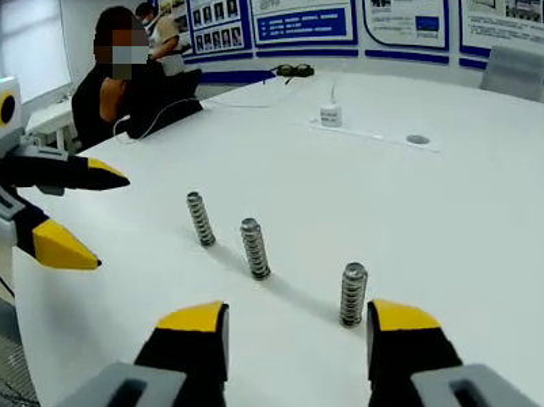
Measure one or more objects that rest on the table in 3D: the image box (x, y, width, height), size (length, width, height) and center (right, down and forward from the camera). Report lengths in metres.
silver metal spring: [339, 262, 29, 65]; [0.013, 0.012, 0.058]; [0.051, 0.066, 0.175] m
silver metal spring: [240, 218, 31, 63]; [0.014, 0.009, 0.056]; [-0.013, 0.040, 0.229] m

